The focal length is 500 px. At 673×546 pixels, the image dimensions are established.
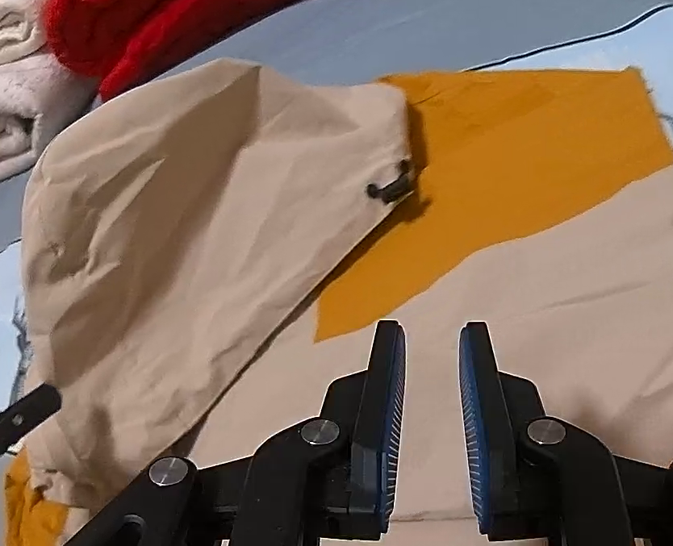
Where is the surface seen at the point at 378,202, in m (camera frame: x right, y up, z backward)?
(0.026, 0.044, -0.307)

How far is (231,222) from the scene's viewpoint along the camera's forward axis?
32.5 cm

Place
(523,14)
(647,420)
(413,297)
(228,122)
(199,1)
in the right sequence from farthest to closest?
(199,1) > (523,14) > (228,122) > (413,297) > (647,420)

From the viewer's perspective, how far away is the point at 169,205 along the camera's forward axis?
0.309 m

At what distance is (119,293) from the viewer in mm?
302

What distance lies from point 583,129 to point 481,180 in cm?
7.5

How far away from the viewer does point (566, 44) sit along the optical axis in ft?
1.110

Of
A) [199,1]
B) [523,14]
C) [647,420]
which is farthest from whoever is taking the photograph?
[199,1]

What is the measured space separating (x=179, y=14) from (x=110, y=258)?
46.7cm

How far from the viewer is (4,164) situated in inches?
32.89

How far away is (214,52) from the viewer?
0.633m

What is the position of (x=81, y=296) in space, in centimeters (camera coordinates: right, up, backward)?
(-16.2, -1.9, -28.7)

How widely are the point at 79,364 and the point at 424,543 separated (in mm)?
234

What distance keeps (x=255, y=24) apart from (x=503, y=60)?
39.7 centimetres

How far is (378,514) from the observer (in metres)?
0.072

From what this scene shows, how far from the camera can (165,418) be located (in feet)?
1.009

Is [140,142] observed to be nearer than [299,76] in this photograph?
Yes

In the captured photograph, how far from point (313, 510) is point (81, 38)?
771 mm

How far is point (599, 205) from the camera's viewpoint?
9.20 inches

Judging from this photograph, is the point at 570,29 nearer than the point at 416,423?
No

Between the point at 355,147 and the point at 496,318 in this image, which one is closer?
the point at 496,318

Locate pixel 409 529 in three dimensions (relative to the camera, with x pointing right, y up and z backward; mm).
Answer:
(31, -131, -226)

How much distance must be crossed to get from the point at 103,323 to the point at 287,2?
0.514 m
